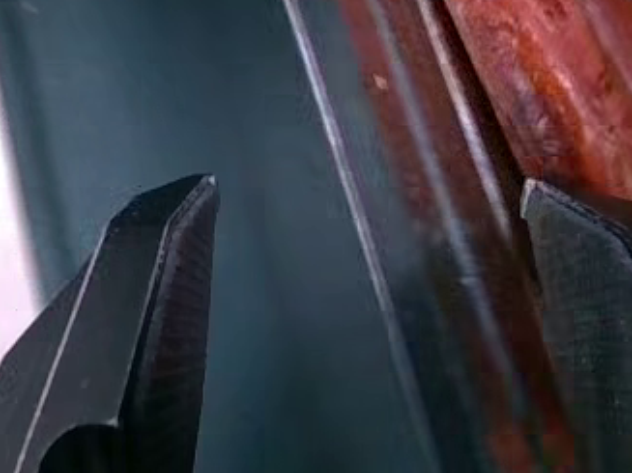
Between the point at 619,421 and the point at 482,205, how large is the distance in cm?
4.4

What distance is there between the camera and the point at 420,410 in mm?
98

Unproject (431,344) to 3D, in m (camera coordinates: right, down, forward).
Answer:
(0.015, 0.014, 0.102)

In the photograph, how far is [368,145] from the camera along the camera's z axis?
0.107m

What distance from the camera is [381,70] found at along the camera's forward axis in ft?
0.374

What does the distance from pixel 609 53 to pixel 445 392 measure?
0.056m

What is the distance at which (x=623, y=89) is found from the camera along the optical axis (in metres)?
0.112

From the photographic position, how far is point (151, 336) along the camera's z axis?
0.222 feet

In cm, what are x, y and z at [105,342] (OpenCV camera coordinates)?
(-1.8, 0.9, 6.6)

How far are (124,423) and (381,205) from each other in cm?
5.3

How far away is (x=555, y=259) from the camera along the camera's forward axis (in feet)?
0.311

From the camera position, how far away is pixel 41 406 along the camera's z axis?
6.2cm

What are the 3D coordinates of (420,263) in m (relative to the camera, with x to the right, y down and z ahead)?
(0.014, 0.003, 0.105)

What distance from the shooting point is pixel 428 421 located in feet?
0.320

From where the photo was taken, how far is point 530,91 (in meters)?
0.114

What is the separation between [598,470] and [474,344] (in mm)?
26

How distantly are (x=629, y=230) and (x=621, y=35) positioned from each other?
0.168ft
